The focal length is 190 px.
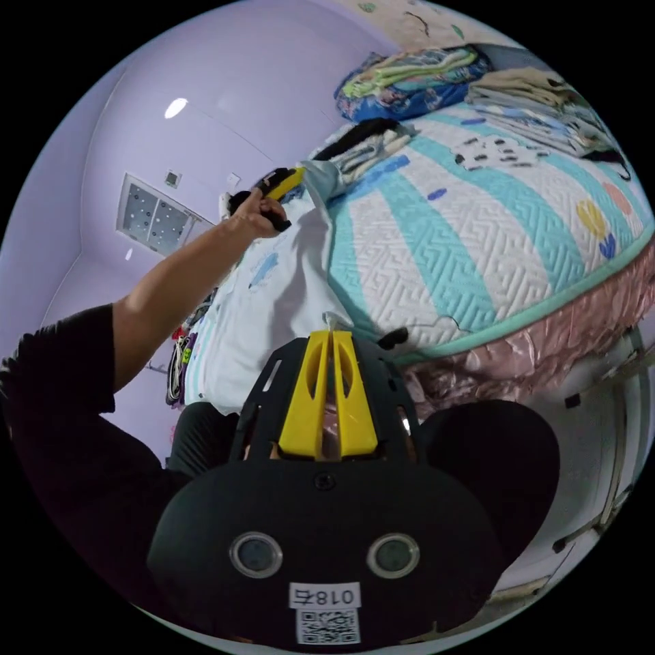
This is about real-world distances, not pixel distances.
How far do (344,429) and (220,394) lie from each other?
57.3cm

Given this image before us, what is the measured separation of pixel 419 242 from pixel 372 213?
0.469ft

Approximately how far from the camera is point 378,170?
378 millimetres

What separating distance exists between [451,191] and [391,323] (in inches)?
9.39

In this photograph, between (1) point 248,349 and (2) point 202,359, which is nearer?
(1) point 248,349

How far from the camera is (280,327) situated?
361 millimetres

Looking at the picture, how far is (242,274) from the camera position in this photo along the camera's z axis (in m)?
0.74

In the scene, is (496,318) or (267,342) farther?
(267,342)

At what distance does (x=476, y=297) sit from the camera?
171 mm

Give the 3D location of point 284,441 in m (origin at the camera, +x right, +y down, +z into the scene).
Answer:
(-0.016, 0.037, 0.060)

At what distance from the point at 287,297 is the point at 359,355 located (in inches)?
12.42

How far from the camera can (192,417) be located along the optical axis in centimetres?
49.4

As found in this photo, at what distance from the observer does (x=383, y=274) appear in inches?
9.56

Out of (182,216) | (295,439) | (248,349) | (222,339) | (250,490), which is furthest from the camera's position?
(182,216)

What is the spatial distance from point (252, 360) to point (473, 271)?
424mm

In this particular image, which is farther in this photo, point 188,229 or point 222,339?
point 188,229

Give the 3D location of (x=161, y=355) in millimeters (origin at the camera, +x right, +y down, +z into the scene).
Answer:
(-2356, 297, 2097)

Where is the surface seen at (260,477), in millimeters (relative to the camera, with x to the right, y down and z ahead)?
(-20, 41, 44)

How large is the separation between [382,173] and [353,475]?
543 millimetres

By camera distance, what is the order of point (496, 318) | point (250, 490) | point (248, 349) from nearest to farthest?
point (250, 490) → point (496, 318) → point (248, 349)

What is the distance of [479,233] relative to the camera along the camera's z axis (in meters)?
0.17

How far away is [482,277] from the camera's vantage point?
0.17 metres

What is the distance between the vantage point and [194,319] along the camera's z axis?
1.03 metres
